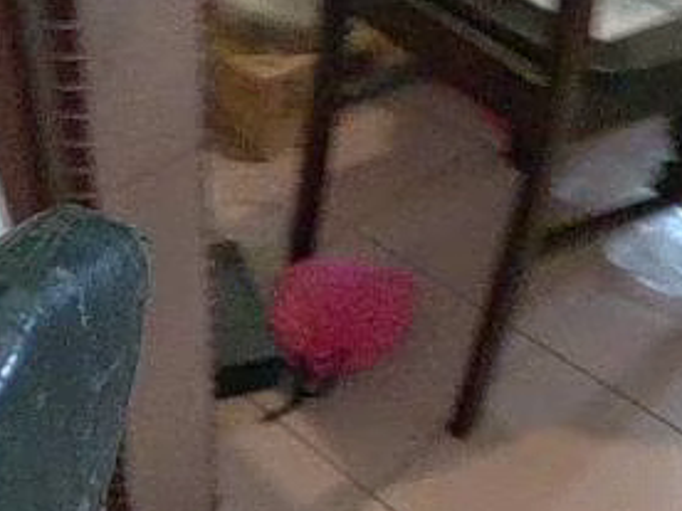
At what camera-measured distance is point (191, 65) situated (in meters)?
0.621

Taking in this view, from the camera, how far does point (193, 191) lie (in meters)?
0.691

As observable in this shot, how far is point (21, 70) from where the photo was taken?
21.73 inches

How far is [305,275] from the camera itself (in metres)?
1.096

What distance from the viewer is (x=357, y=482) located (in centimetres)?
100.7

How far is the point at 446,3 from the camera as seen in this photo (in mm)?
847

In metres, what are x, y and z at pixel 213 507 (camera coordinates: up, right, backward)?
(-0.234, -0.118, -0.961)

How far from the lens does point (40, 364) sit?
74 mm

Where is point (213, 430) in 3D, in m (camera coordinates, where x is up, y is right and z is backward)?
(-0.149, -0.108, -0.881)

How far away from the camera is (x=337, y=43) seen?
3.230ft

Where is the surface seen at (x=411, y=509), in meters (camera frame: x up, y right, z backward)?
(-0.245, 0.070, -0.985)

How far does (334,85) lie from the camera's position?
101.9 centimetres
